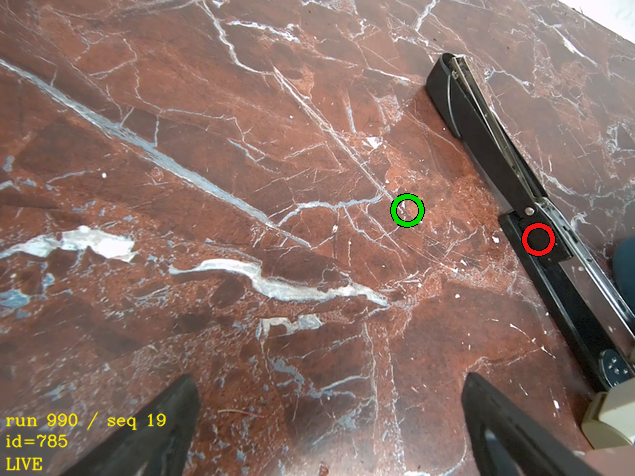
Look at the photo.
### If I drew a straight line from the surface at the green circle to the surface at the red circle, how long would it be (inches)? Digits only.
4.4

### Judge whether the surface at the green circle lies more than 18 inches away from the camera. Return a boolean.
False

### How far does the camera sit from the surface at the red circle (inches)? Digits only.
8.1

